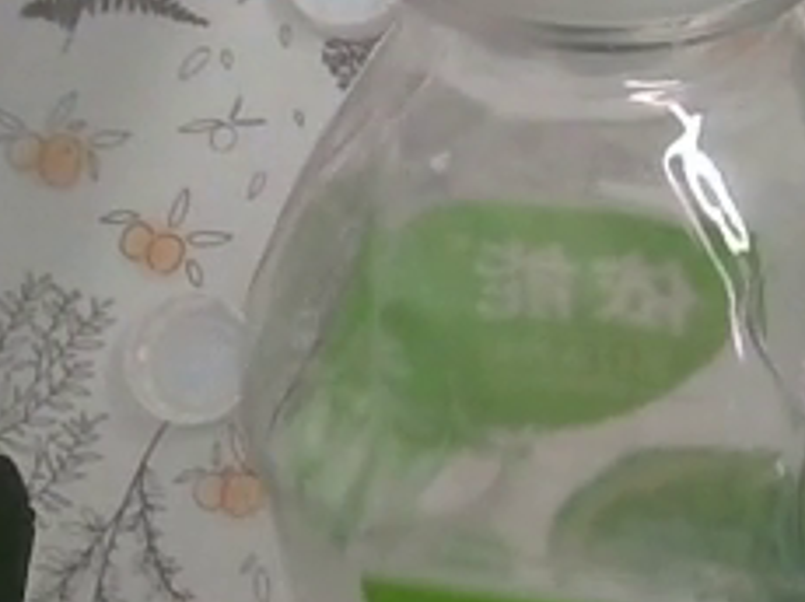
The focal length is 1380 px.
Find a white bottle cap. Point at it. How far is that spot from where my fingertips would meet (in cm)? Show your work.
Where the fingertips would meet: at (442, 487), depth ≈ 14.9 cm
White bottle cap: at (176, 355), depth ≈ 32.8 cm
Forward = object depth − fingertip depth = 32.8 − 14.9 = 17.9 cm
Right of the fingertips ≈ -6.2 cm
Down from the fingertips ≈ -0.9 cm
Distance = √(forward² + right² + down²) = √(17.9² + (-6.2)² + (-0.9)²) = 19.0 cm
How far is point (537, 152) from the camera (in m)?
0.10
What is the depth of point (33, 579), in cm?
32.4
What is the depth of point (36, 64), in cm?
34.6
